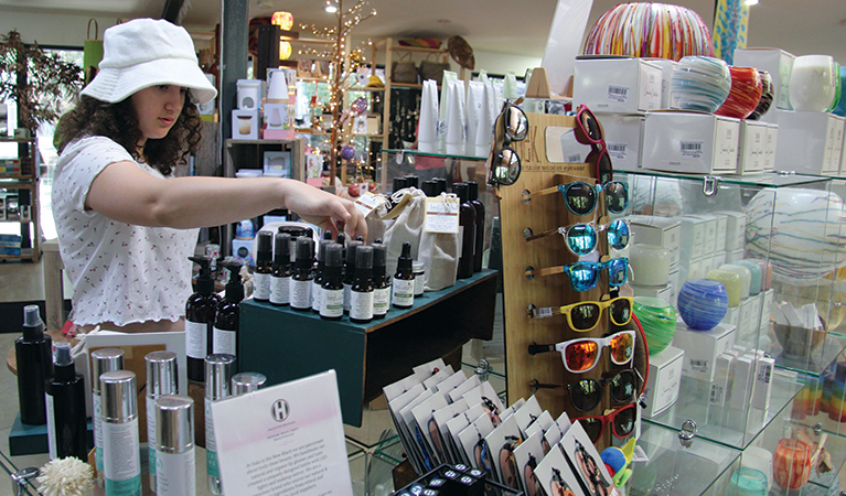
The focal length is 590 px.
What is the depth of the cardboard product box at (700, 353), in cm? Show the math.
Opposite edges: (683, 374), (735, 326)
True size ≈ 19.5 cm
Apparent size = √((735 − 683)² + (374 − 326)²) = 71 px
Distance = focal length × true size ÷ apparent size = 590 × 19.5 ÷ 71 = 162.0 cm
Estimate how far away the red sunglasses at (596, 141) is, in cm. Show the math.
Opposite edges: (578, 106), (608, 182)
True size ≈ 20.7 cm
Apparent size = √((608 − 578)² + (182 − 106)²) = 82 px
Distance = focal length × true size ÷ apparent size = 590 × 20.7 ÷ 82 = 148.9 cm
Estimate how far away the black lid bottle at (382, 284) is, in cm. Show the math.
Opposite edges: (380, 243), (382, 317)
True size ≈ 15.3 cm
Apparent size = √((382 − 380)² + (317 − 243)²) = 74 px
Distance = focal length × true size ÷ apparent size = 590 × 15.3 ÷ 74 = 122.0 cm
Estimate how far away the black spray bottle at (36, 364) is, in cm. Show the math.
Opposite edges: (32, 304), (35, 425)
True size ≈ 25.1 cm
Apparent size = √((35 − 32)² + (425 − 304)²) = 121 px
Distance = focal length × true size ÷ apparent size = 590 × 25.1 ÷ 121 = 122.4 cm
